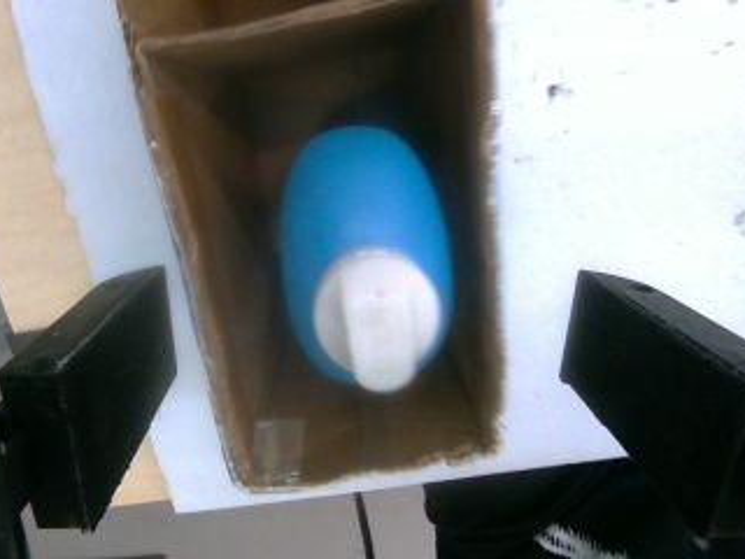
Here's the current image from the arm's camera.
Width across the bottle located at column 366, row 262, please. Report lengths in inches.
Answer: approximately 2.1 in
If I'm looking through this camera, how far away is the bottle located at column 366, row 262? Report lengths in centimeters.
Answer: approximately 13.0 cm
